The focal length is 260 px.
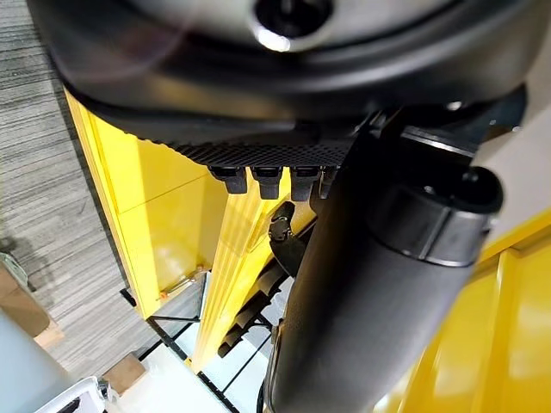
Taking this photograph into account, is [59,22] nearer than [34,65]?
Yes

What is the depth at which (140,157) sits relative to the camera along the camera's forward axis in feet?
2.06

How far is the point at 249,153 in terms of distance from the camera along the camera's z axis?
0.292 ft

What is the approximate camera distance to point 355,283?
59 mm

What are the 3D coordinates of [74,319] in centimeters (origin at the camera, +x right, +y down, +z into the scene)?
(-96.0, 46.7, 115.6)

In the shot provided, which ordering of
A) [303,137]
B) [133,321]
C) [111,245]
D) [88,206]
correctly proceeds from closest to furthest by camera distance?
[303,137] → [88,206] → [111,245] → [133,321]

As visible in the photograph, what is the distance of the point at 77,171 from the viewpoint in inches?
29.58

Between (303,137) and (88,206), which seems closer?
(303,137)

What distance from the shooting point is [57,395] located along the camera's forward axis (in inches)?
19.43

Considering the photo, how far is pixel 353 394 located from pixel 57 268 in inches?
46.48

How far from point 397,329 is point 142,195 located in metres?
0.79

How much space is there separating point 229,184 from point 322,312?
0.11 m

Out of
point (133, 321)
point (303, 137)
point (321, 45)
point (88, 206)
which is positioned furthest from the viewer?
point (133, 321)

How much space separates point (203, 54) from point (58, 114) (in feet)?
2.72

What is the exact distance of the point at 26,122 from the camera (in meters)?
0.57

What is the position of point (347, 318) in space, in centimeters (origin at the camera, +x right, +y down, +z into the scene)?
(1.4, 2.5, 6.3)

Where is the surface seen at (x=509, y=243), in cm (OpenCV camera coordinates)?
(47.0, 6.2, 55.9)

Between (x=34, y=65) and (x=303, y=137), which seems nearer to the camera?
(x=303, y=137)

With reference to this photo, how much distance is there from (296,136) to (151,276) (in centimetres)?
117.1

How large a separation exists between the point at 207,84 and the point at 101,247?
47.68 inches

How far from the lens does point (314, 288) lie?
6.8 cm

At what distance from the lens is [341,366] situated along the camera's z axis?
7.1 cm

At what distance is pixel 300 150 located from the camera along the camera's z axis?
84 mm
